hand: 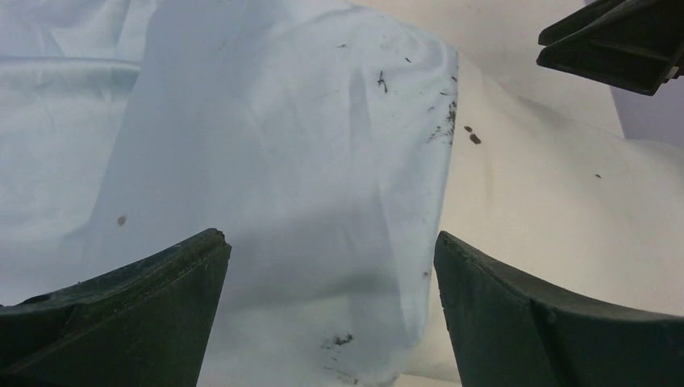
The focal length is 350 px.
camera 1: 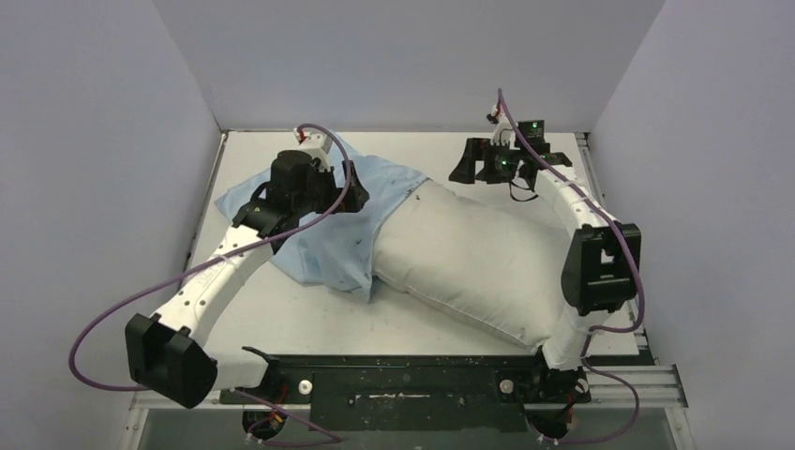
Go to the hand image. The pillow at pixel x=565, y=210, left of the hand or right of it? right
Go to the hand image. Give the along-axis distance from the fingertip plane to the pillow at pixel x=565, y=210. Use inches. 3.4 inches
